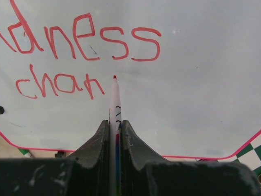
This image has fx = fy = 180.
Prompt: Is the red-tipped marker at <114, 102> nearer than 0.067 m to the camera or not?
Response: Nope.

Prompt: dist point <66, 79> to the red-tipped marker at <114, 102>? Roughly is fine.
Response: About 0.08 m.

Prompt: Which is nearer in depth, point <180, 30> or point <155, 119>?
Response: Point <180, 30>.

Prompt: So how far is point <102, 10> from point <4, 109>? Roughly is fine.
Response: About 0.21 m.

